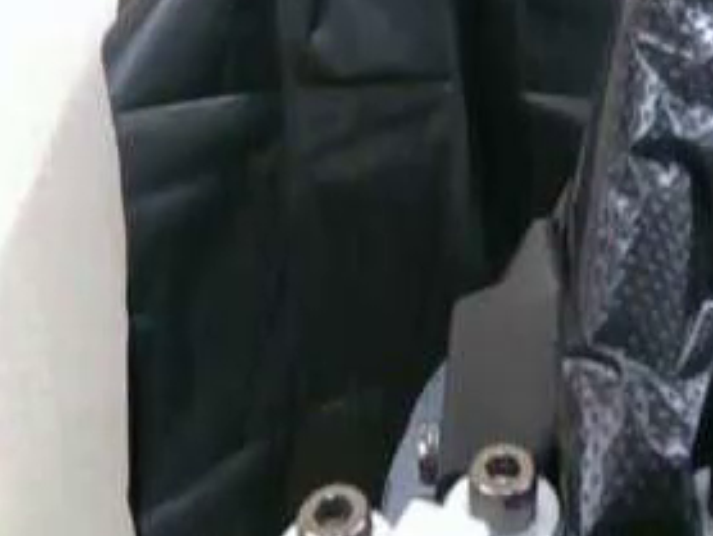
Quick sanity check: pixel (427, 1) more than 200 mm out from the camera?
yes
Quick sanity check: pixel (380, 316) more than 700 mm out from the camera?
no
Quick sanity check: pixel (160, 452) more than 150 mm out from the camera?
yes
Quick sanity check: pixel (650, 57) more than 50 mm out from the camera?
yes
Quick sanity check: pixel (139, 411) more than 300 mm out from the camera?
yes
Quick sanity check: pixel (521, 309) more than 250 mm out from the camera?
no
